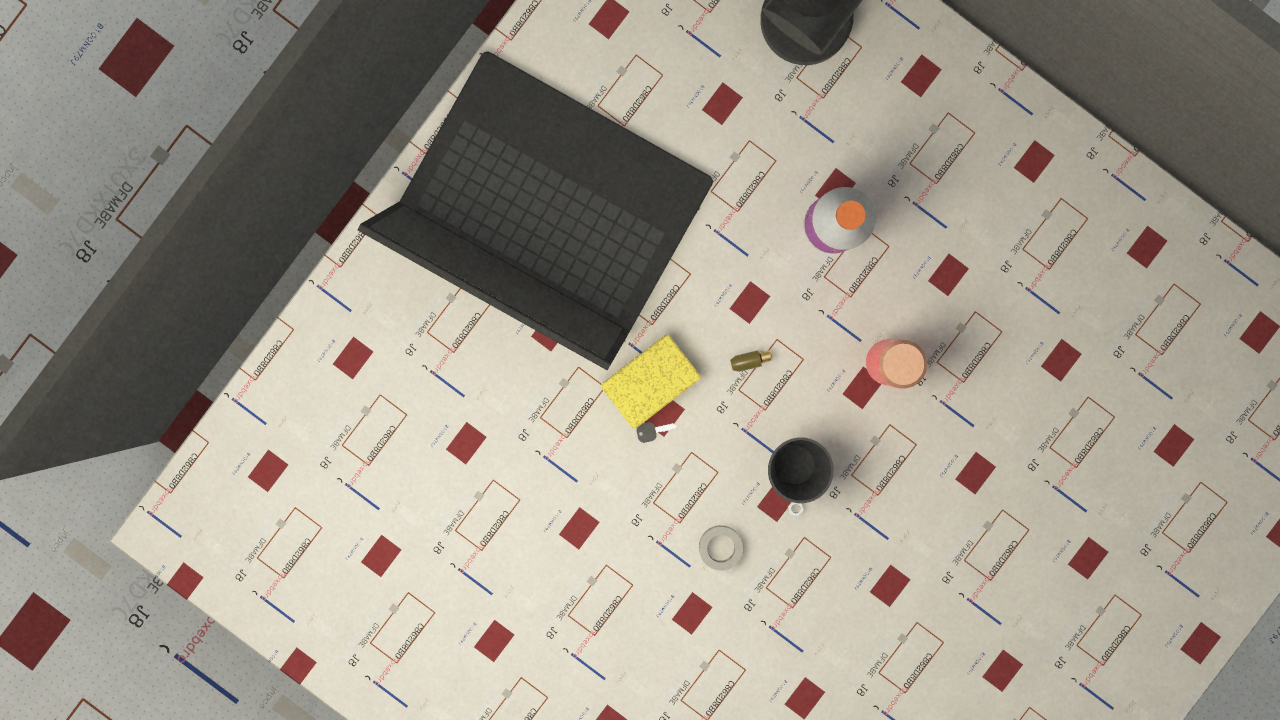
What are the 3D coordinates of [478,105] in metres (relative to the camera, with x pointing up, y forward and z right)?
(0.292, 2.308, -0.185)

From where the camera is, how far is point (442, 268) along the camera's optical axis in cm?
213.7

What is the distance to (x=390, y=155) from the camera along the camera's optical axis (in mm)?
3036

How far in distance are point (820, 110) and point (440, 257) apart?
18.97 inches

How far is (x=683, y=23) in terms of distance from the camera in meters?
2.319

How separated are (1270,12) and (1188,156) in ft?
3.021

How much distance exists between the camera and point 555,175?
2.309 metres

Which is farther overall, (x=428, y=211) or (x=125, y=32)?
(x=125, y=32)

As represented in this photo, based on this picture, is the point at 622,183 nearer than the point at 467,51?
Yes

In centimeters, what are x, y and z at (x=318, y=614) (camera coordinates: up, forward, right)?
(-29.4, 233.0, -37.2)

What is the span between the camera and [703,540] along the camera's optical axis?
2.310m

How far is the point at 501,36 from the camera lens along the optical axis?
91.29 inches

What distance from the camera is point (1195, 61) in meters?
1.903

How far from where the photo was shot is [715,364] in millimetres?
2325

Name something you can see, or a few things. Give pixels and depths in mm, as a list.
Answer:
- can [896, 363]: 2191 mm
- laptop [544, 210]: 2310 mm

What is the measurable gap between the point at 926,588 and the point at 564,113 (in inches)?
27.11

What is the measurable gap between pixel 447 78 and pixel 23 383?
789mm
